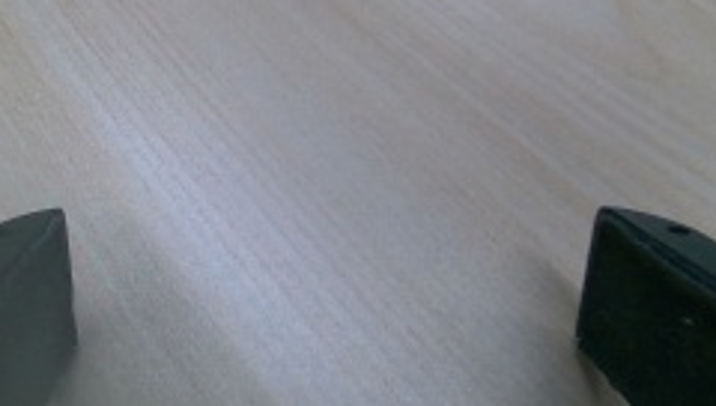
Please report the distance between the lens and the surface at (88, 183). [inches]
around 4.4 in
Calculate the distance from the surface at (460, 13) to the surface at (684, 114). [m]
around 0.047 m
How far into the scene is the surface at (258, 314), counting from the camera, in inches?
around 4.1 in
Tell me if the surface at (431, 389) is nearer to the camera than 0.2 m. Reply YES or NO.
YES
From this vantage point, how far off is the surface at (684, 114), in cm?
around 13.3 cm
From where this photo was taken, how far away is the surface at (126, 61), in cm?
around 12.7 cm
